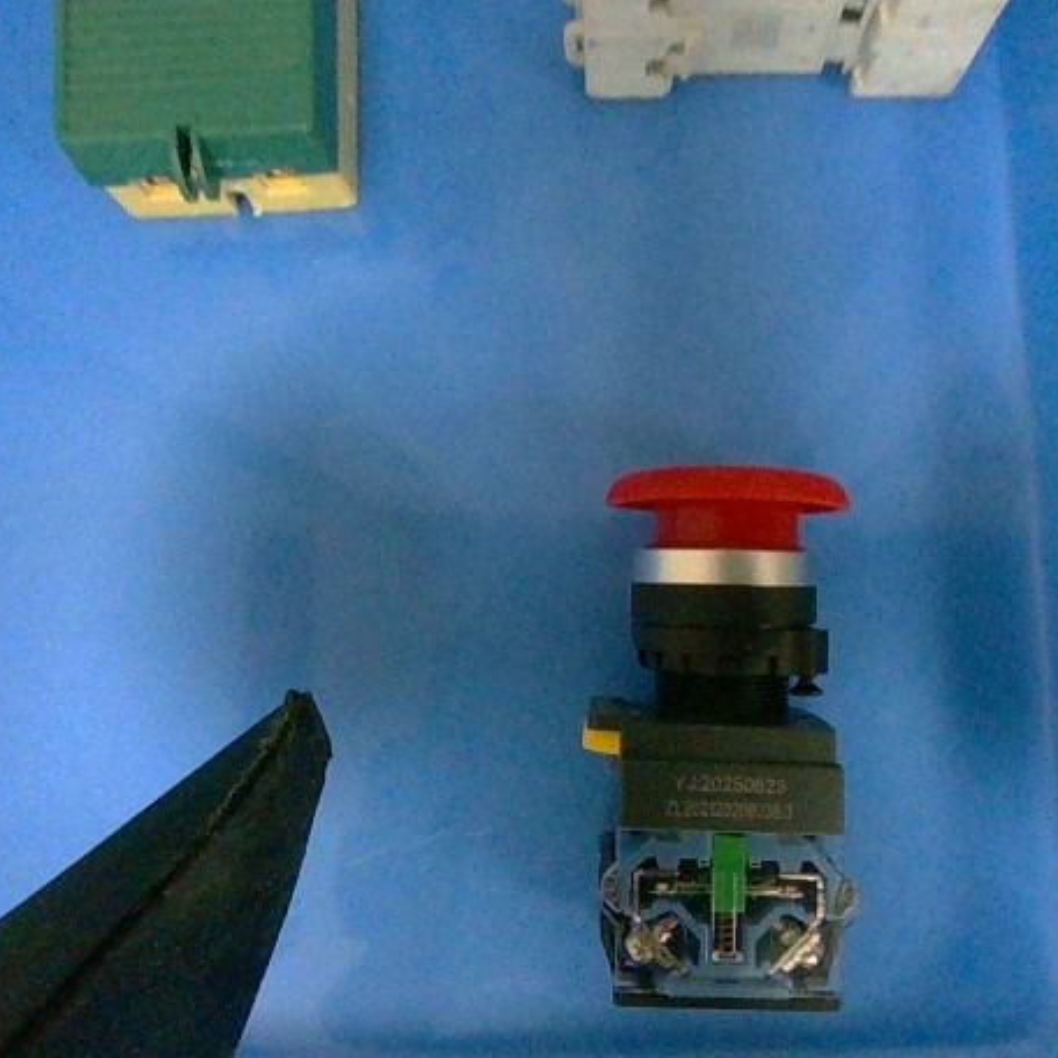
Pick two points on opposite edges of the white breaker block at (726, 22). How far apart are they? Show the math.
Actual size ≈ 7.3 cm
Endpoints: (567, 22), (994, 22)
Size in pixels = 994 - 567 = 427 px
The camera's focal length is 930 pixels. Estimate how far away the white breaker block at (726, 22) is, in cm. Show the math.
Distance from the camera = focal length × actual size / size in pixels = 930 × 7.3 / 427 = 15.9 cm
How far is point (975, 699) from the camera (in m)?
0.164
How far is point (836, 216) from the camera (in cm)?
18.0
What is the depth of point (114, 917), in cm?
6.7
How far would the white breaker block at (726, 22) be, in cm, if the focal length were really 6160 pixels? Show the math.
Distance from the camera = focal length × actual size / size in pixels = 6160 × 7.3 / 427 = 105.3 cm
